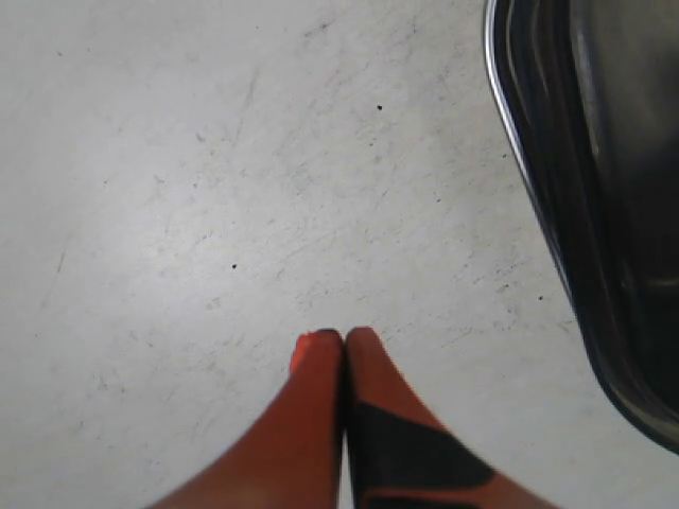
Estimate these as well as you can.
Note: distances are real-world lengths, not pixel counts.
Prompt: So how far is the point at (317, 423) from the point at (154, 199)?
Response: About 0.175 metres

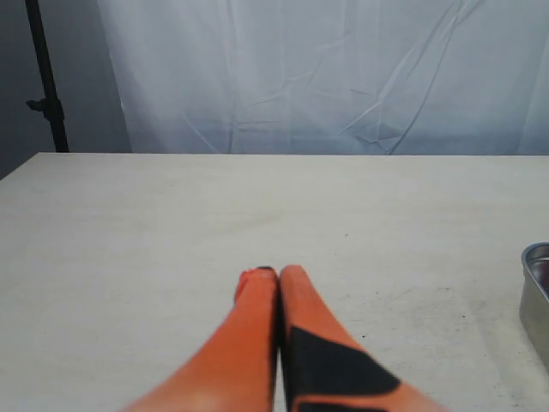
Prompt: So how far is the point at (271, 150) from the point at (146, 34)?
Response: About 0.277 metres

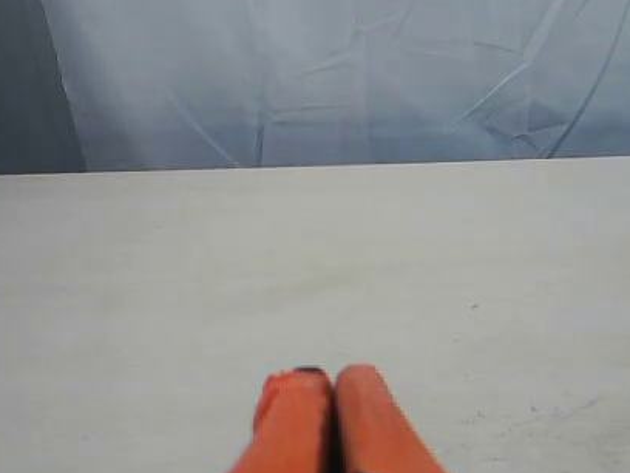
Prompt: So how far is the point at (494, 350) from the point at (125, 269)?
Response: About 0.270 metres

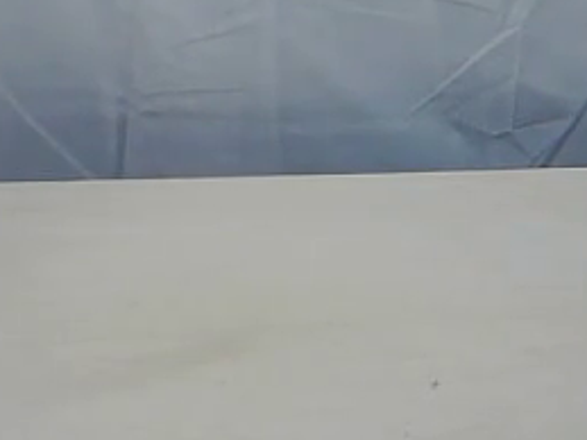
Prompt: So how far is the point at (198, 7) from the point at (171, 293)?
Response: About 0.221 metres

